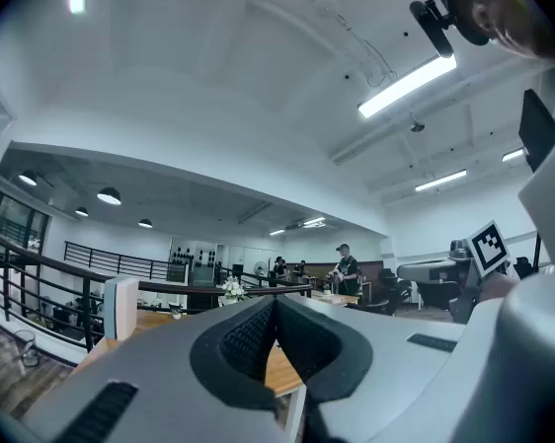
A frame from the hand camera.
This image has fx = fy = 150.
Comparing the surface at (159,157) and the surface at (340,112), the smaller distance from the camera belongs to the surface at (159,157).
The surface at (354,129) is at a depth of 2.44 meters.
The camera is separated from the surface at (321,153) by 2.93 meters.
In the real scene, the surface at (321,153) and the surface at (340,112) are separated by 0.90 meters, point to point.
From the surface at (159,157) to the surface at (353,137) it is 3.26 meters.
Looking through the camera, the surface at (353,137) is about 2.63 meters away.
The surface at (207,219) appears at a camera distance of 5.87 meters.
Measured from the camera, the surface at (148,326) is 0.69 meters away.
